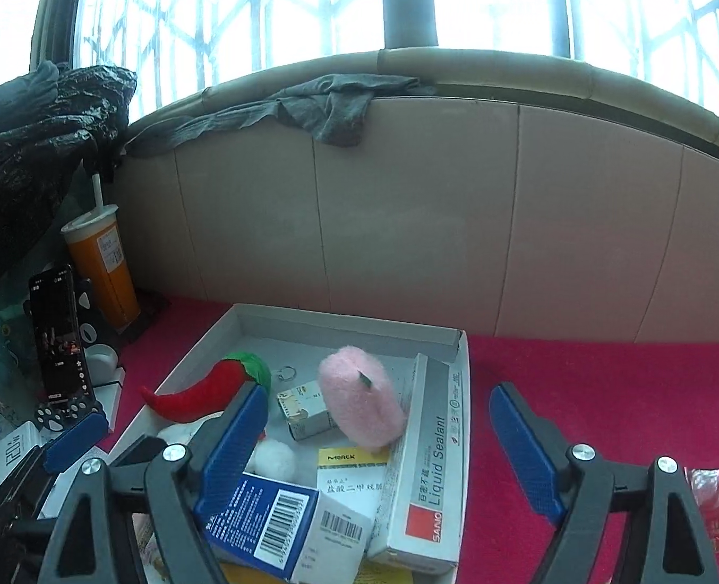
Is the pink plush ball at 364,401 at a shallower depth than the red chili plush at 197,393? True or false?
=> true
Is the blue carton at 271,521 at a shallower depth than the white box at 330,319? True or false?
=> true
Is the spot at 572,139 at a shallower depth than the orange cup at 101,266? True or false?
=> true
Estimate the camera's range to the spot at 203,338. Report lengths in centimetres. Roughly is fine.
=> 31 cm
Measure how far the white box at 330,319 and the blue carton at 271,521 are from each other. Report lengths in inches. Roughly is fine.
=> 9 in
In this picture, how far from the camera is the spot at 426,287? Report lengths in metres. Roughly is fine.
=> 0.35 m
